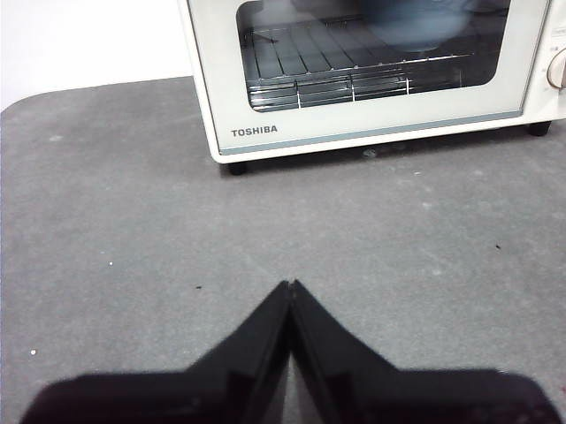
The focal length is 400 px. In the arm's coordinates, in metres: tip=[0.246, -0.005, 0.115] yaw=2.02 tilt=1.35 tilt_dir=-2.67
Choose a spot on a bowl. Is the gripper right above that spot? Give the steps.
Bowl: at (416, 21)
Spot straight below the gripper: below the picture
Offset right in the picture ≈ 0.105 m
Offset up in the picture ≈ 0.275 m
Picture right, in the arm's axes = (cos(yaw), sin(yaw)) = (cos(2.02), sin(2.02)) = (-0.434, 0.901)
Picture up, in the arm's axes = (-sin(yaw), cos(yaw)) = (-0.901, -0.434)
Move = offset right × picture right + offset up × picture up = 0.105 × (-0.434, 0.901) + 0.275 × (-0.901, -0.434) = (-0.293, -0.025) m
New position = tip + move = (0.246, -0.005) + (-0.293, -0.025) = (-0.047, -0.030) m
Length of the move = √((-0.293)² + (-0.025)²) = 0.294 m
Lined up (within 0.02 m)? 0.294 ≥ 0.02, so no
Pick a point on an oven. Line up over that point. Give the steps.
Oven: at (371, 71)
Spot straight below the gripper: below the picture
Offset right in the picture ≈ 0.070 m
Offset up in the picture ≈ 0.272 m
Picture right, in the arm's axes = (cos(yaw), sin(yaw)) = (cos(2.02), sin(2.02)) = (-0.434, 0.901)
Picture up, in the arm's axes = (-sin(yaw), cos(yaw)) = (-0.901, -0.434)
Move = offset right × picture right + offset up × picture up = 0.070 × (-0.434, 0.901) + 0.272 × (-0.901, -0.434) = (-0.275, -0.055) m
New position = tip + move = (0.246, -0.005) + (-0.275, -0.055) = (-0.029, -0.060) m
Length of the move = √((-0.275)² + (-0.055)²) = 0.280 m
Lined up before the move (within 0.02 m)? 0.280 ≥ 0.02, so no
